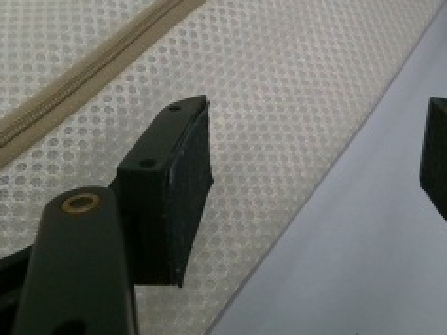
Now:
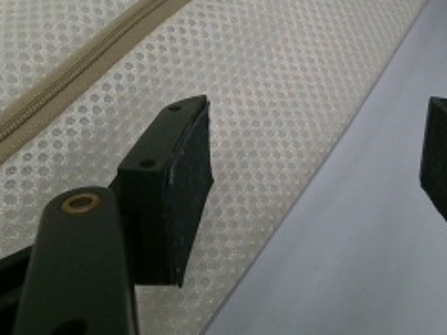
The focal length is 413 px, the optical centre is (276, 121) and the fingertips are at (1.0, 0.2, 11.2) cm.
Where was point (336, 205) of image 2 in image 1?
[344, 206]
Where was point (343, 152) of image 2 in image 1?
[355, 152]
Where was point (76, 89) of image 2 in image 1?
[93, 87]
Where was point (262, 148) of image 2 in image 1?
[272, 147]
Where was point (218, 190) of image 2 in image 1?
[225, 192]
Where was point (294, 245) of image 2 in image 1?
[300, 248]
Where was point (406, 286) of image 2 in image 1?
[412, 287]
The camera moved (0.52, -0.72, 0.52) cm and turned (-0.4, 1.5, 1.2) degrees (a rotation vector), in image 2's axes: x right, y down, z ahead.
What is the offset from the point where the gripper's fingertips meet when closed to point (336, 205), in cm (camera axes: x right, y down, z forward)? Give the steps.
Match in image 1: (344, 206)
Lens distortion: small
With the camera's turn undone = (344, 206) rotated by (0.4, -1.5, -1.2) degrees = (335, 201)
Shift in y = 201 - 205 = -4 px, too small to triangulate
Depth by eye ≈ 15.2 cm
Right of the camera = (x - centre x) × depth / focal length = (336 - 276) × 15.2 / 413 = 2.2 cm
Down from the camera = (y - centre y) × depth / focal length = (205 - 121) × 15.2 / 413 = 3.1 cm
From the fingertips = (right, down, depth) - fingertips = (2.2, 3.1, 15.2) - (1.0, 0.2, 11.2) = (1.2, 2.9, 4.0) cm
Between the fingers? no
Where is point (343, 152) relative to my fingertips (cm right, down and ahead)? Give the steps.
Match in image 1: (355, 152)
Lens distortion: small
With the camera's turn undone = (355, 152) rotated by (0.4, -1.5, -1.2) degrees = (344, 147)
Shift in y = 147 - 152 = -5 px, too small to triangulate
Depth by eye ≈ 16.2 cm
Right of the camera = (x - centre x) × depth / focal length = (343 - 276) × 16.2 / 413 = 2.6 cm
Down from the camera = (y - centre y) × depth / focal length = (152 - 121) × 16.2 / 413 = 1.2 cm
From the fingertips = (right, down, depth) - fingertips = (2.6, 1.2, 16.2) - (1.0, 0.2, 11.2) = (1.6, 1.0, 5.0) cm
Between the fingers? no
